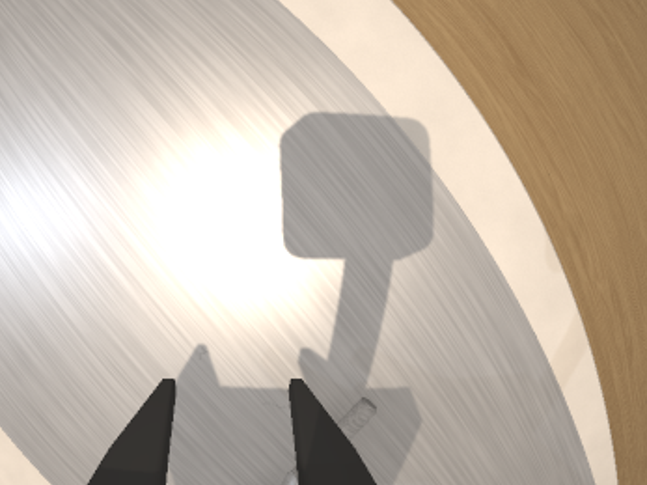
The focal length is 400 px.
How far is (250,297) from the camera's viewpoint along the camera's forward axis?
0.151m

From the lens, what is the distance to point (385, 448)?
0.162 metres

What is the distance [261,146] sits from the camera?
147 mm

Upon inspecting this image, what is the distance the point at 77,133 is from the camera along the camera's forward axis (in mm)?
138

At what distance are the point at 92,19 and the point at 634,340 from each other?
5.212ft

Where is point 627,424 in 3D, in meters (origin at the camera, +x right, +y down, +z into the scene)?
(1.218, 0.637, 1.109)

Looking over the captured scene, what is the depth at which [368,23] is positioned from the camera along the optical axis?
0.484 ft

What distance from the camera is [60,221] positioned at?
140 millimetres

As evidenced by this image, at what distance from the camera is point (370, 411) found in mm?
150

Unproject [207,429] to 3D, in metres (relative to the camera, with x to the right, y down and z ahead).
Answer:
(-0.048, 0.082, 0.154)

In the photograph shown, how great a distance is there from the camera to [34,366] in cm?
14.3

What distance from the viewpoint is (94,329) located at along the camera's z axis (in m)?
0.145

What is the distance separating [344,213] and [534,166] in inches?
40.61

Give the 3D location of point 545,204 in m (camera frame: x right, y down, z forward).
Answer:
(0.626, -0.110, 0.993)

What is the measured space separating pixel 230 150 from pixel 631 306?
56.83 inches
